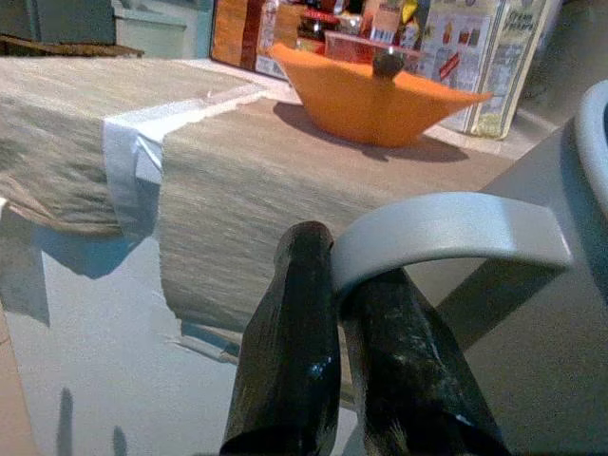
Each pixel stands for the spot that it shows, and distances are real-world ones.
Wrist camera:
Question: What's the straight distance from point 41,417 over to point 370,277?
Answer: 570 mm.

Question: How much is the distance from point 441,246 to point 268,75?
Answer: 634 mm.

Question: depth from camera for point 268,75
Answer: 637 mm.

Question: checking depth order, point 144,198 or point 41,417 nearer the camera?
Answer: Point 144,198.

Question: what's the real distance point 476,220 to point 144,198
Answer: 257 mm.

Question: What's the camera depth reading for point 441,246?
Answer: 63 mm.

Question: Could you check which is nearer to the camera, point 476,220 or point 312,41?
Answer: Point 476,220.

